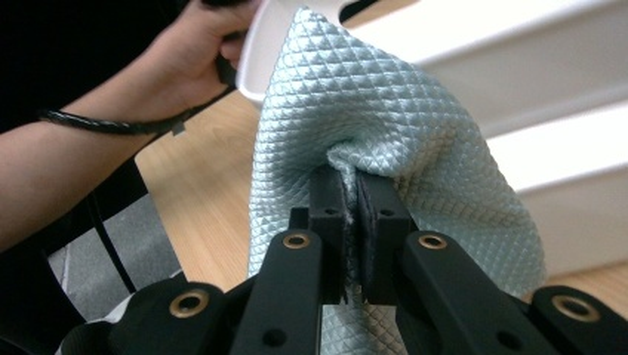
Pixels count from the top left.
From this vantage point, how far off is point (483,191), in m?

approximately 0.102 m

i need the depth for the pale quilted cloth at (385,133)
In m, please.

approximately 0.092 m

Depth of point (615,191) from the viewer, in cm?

approximately 13.9 cm

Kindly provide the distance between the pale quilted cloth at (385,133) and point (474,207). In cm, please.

approximately 4.2 cm

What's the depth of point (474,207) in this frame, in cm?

approximately 10.7 cm

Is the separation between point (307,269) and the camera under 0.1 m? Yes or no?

yes

